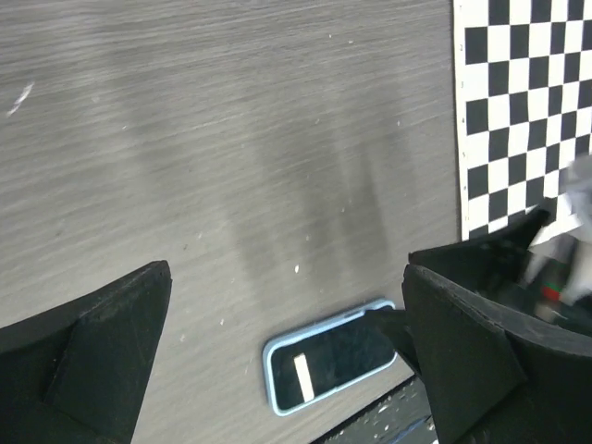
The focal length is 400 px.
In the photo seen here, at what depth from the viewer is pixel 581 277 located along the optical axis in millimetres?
226

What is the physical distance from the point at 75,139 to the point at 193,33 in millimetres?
111

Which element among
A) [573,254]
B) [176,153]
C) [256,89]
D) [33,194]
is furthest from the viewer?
[256,89]

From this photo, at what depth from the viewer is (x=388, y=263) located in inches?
16.52

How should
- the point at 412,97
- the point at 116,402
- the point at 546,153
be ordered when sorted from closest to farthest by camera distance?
the point at 116,402
the point at 412,97
the point at 546,153

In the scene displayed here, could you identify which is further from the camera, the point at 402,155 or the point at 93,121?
the point at 402,155

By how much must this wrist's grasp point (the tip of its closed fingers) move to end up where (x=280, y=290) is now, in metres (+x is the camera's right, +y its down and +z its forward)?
(-0.009, 0.043, 0.211)

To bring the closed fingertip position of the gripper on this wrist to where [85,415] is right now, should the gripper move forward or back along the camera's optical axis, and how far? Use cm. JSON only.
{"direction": "back", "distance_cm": 6.1}

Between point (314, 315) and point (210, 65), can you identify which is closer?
point (210, 65)

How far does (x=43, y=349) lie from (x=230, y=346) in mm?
285

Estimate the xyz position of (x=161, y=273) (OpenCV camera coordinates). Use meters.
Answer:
(-0.047, 0.018, 0.139)

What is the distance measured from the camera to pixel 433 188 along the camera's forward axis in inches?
17.03

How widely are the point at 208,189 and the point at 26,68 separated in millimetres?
138

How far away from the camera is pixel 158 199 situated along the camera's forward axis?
0.29m

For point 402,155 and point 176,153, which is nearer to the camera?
point 176,153

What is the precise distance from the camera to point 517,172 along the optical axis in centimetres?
49.8

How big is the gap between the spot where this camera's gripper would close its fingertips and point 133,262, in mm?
185

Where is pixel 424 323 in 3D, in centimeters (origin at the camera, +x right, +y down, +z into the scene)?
(4.0, 3.2, 12.5)

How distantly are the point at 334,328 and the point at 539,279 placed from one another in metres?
0.20

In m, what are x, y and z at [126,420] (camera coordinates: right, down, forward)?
(-0.047, 0.055, 0.109)

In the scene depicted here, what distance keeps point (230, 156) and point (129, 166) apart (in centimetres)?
7.6

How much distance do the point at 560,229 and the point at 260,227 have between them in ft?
1.54

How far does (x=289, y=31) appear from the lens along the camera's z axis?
32.1 cm

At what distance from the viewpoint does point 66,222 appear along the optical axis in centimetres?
26.7

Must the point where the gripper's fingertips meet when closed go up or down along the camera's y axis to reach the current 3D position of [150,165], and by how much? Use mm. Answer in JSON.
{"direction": "up", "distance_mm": 60}

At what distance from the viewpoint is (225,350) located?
13.52 inches

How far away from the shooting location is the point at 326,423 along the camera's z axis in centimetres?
41.7
